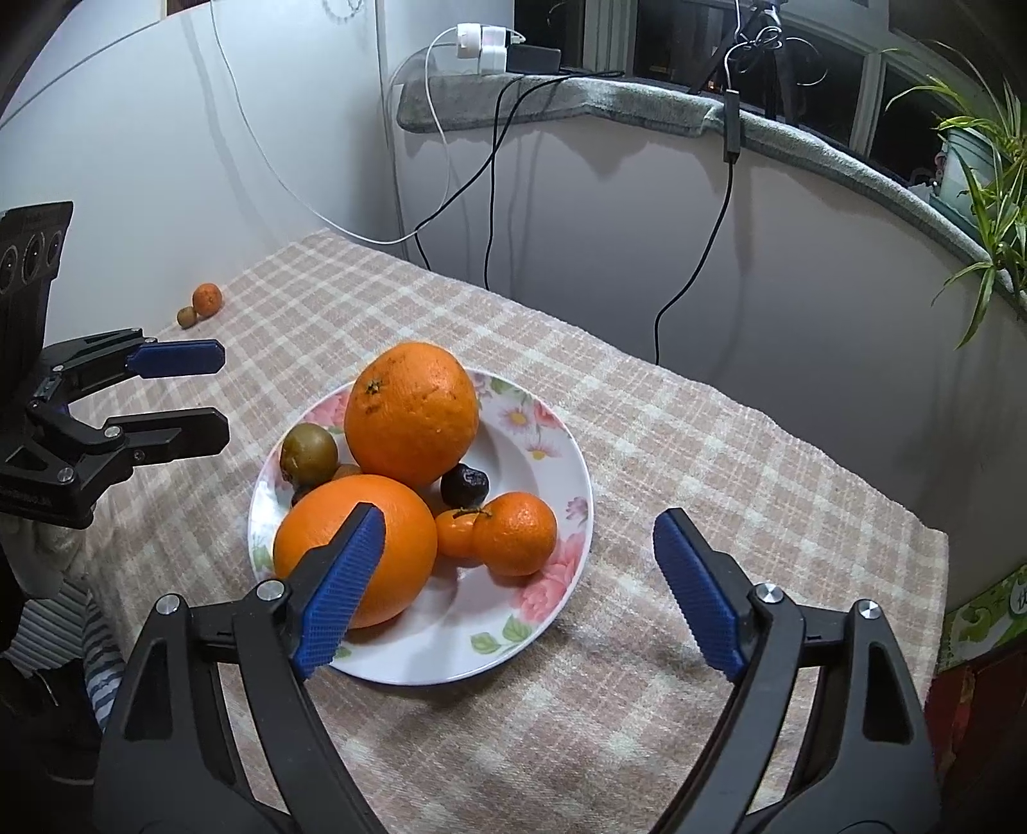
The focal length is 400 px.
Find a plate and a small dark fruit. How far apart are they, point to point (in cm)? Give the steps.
Plate: at (468, 621), depth ≈ 15.8 cm
Small dark fruit: at (465, 487), depth ≈ 19.9 cm
Difference in the image plane ≈ 5.5 cm
Depth difference = 19.9 - 15.8 = 4.1 cm
Straight-line distance = sqrt(difference in the image plane^2 + depth difference^2) = sqrt(5.5^2 + 4.1^2) = 6.9 cm
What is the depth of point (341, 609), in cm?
8.0
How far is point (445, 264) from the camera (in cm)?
61.4
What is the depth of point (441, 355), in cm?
18.8
